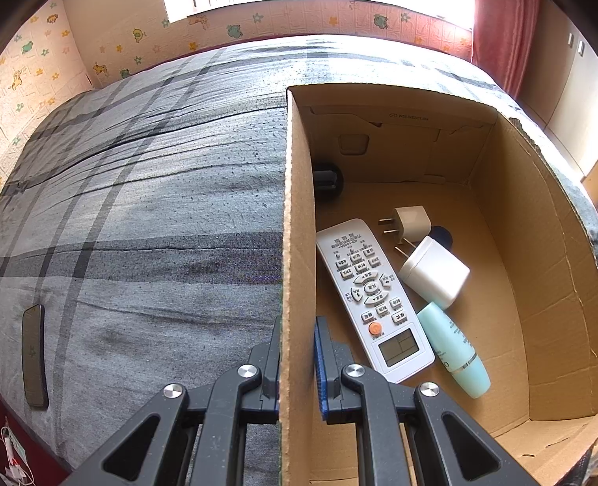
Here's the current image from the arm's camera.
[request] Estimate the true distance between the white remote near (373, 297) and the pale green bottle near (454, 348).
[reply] 75 mm
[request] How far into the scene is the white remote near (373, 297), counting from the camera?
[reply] 169 mm
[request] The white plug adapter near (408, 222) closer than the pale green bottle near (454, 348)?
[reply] no
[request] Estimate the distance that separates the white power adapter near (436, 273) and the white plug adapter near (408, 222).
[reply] 52 mm
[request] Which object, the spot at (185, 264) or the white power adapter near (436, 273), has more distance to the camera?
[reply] the spot at (185, 264)
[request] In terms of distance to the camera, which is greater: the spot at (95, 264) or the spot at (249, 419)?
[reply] the spot at (95, 264)
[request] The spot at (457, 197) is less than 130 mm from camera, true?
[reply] no
